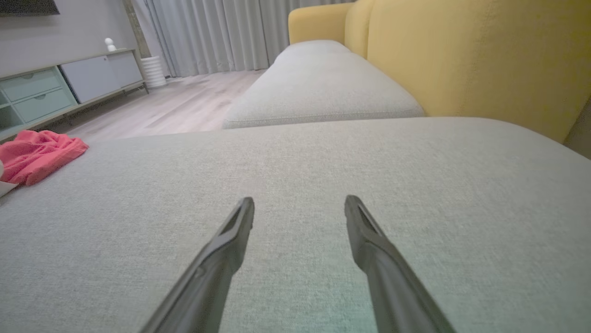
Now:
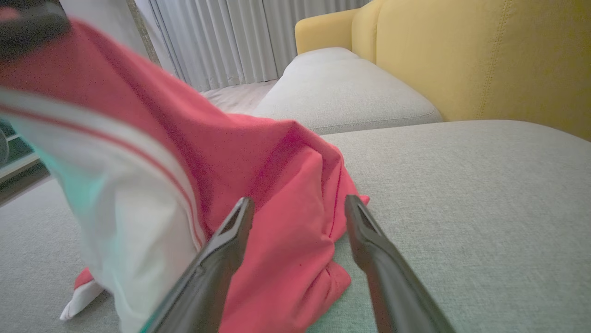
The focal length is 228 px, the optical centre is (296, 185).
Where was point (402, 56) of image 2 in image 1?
[391, 52]
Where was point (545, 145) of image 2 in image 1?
[515, 142]
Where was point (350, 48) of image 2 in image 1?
[342, 41]
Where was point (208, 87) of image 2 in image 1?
[195, 71]
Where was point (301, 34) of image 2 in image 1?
[294, 25]
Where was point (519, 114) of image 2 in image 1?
[496, 113]
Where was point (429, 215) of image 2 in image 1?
[399, 198]
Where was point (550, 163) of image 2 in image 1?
[517, 158]
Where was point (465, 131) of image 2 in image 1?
[443, 125]
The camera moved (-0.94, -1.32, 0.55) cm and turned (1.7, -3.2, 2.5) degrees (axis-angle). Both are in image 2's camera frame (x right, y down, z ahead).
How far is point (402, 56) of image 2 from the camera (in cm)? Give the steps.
Same point in image 1: (391, 52)
Lens distortion: small
With the camera's turn undone = (391, 52) rotated by (-1.7, 3.2, -2.5) degrees = (399, 54)
Shift in x = 399 - 402 = -3 px, too small to triangulate
Depth ~ 90.0 cm
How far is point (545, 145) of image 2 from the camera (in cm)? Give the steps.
Same point in image 1: (515, 142)
Lens distortion: too large to triangulate
Depth ~ 28.7 cm
